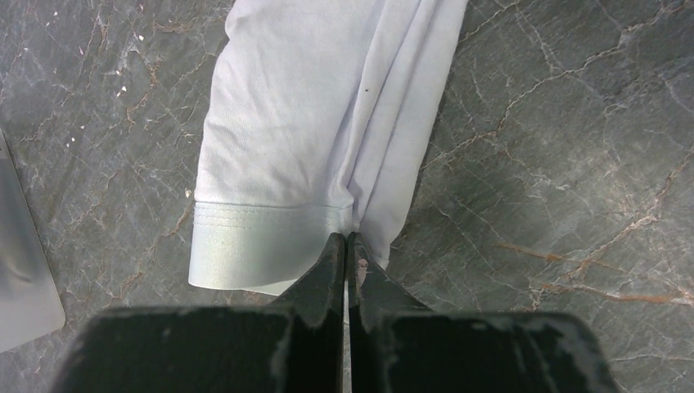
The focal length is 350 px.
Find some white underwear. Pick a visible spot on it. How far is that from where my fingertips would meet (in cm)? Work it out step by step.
Where the fingertips would meet: at (347, 241), depth ≈ 14.9 cm
White underwear: at (295, 123), depth ≈ 12.9 cm
Ahead = object depth − fingertip depth = 12.9 − 14.9 = -2.0 cm
Right of the fingertips ≈ -1.9 cm
Down from the fingertips ≈ -4.6 cm
Total distance = √(ahead² + right² + down²) = √((-2.0)² + (-1.9)² + (-4.6)²) = 5.4 cm
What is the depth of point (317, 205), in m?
0.139
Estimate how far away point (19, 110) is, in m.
0.248
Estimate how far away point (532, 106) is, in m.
0.124
